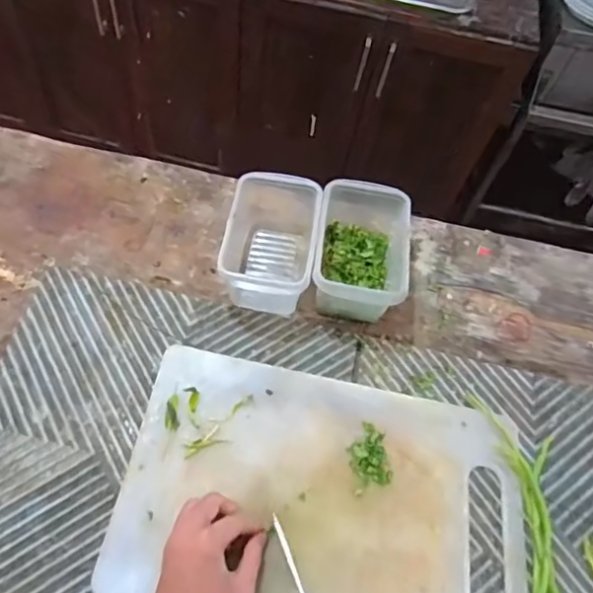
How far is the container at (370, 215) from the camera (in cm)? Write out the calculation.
Opposite edges: (361, 181), (361, 321)
Actual span ≈ 17.1 cm
Span in pixels = 321 − 181 = 140 px
Focal length ≈ 560 px
Distance from the camera = focal length × actual span ÷ span in pixels = 560 × 17.1 ÷ 140 = 68.4 cm
